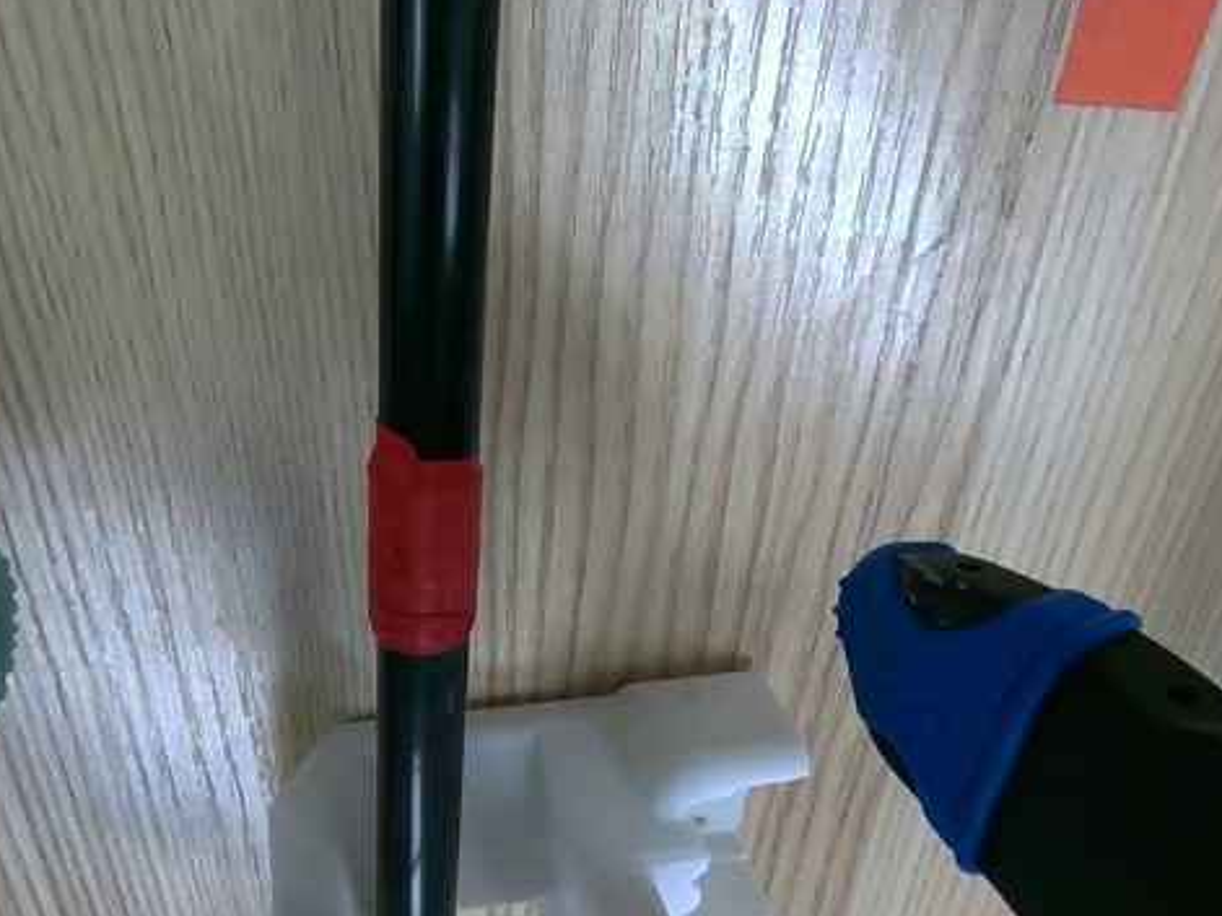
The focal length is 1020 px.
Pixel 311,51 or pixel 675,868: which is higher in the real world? pixel 675,868
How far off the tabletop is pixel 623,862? about 0.030 metres
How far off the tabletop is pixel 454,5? about 0.026 metres
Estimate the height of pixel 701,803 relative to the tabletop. about 0.023 metres
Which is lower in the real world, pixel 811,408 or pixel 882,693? pixel 811,408
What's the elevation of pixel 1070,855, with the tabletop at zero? about 0.082 metres
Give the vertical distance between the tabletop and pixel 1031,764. about 0.075 metres
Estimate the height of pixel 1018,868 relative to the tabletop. about 0.078 metres
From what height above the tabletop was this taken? about 0.124 metres
